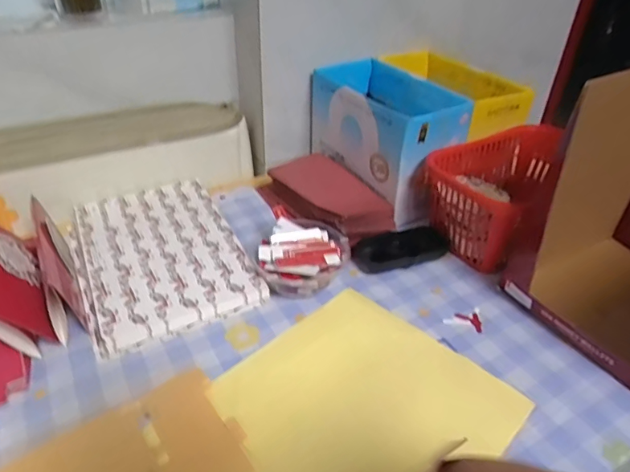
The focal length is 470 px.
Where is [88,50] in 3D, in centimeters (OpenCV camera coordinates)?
(-32.1, -26.4, 66.1)

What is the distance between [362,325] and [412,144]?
23.3cm

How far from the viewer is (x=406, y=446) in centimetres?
39.4

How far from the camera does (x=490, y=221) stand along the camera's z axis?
53.6 cm

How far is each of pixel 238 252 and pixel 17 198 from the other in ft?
0.974

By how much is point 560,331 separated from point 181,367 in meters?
0.382

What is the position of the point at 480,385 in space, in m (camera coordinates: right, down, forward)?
(0.152, 0.138, 0.440)

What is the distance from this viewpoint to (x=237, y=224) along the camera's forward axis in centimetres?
65.7

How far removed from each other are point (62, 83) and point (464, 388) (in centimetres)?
64.3

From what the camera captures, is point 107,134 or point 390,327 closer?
point 390,327

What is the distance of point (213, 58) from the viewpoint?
725mm

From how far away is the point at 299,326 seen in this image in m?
0.501

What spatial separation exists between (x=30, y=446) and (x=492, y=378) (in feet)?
1.351

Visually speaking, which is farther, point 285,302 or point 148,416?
point 285,302

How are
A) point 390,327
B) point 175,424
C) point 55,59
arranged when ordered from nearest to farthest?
point 175,424, point 390,327, point 55,59

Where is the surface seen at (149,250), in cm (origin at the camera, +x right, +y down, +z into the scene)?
(-19.7, 1.8, 55.9)

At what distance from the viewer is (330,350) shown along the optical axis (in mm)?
467

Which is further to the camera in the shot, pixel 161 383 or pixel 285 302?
pixel 285 302

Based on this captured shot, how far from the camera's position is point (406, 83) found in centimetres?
69.2

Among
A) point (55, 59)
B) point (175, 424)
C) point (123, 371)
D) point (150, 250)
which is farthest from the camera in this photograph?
point (55, 59)

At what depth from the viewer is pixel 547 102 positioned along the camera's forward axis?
3.746ft

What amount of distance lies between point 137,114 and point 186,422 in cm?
45.2

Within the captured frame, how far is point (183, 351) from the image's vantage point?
46.8 centimetres
